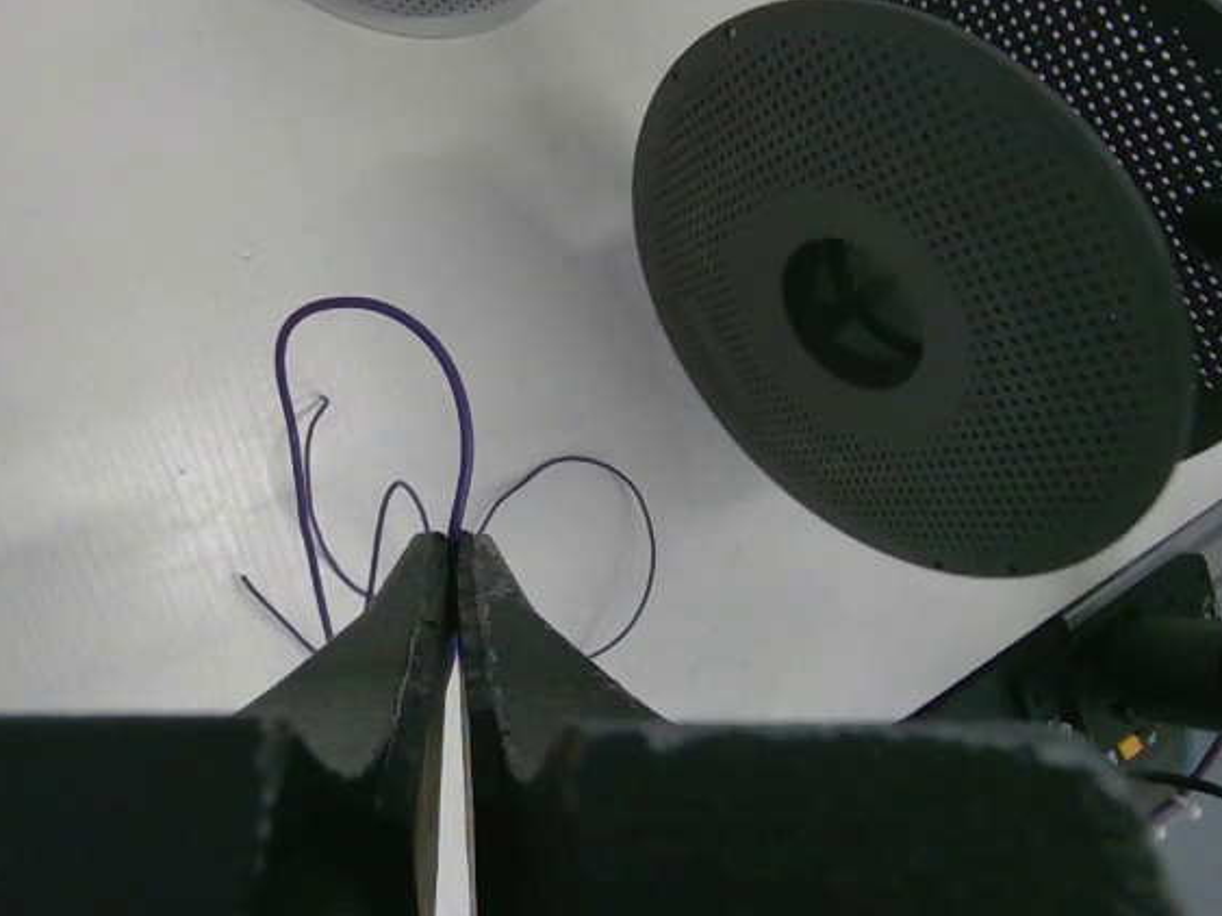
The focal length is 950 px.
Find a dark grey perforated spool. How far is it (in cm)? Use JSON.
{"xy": [851, 126], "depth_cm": 26.3}
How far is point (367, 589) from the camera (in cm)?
36.2
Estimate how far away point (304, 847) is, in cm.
3.7
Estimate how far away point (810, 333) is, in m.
0.316
